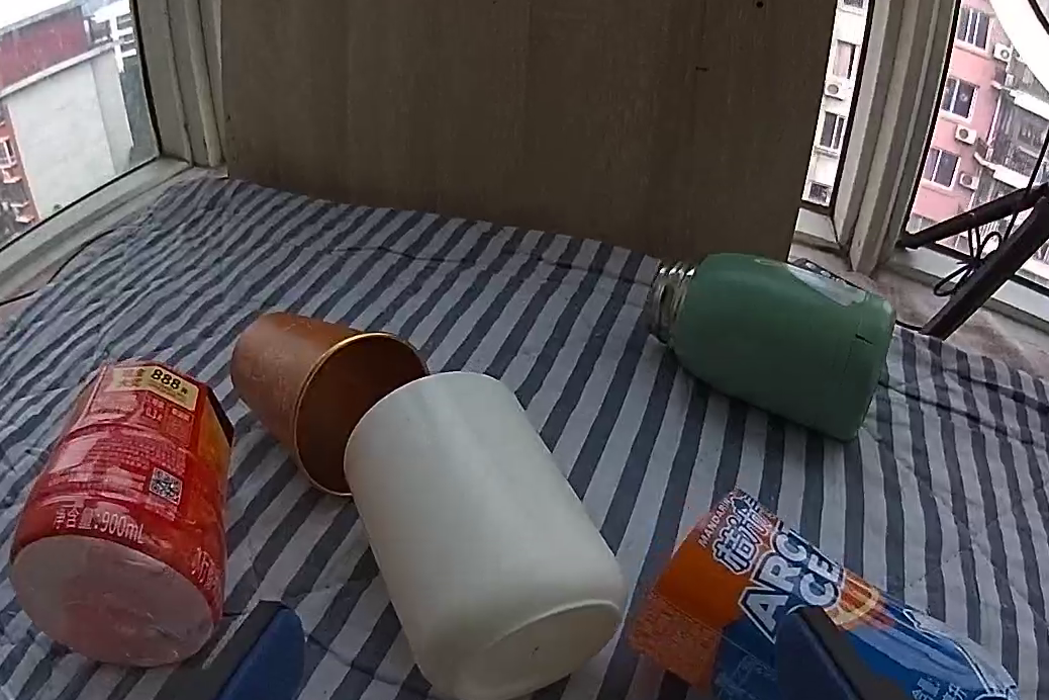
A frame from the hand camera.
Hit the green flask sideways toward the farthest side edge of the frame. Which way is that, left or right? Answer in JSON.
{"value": "left"}

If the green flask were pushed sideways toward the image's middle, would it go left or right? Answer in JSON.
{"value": "left"}

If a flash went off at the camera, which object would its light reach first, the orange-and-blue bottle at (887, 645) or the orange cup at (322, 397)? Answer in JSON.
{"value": "the orange-and-blue bottle"}

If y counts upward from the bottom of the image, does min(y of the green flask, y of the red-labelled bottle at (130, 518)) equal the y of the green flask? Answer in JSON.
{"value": "no"}

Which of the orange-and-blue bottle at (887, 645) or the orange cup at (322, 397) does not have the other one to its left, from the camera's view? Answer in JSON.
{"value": "the orange cup"}

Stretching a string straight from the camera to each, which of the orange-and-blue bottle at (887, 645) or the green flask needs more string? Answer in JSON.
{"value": "the green flask"}

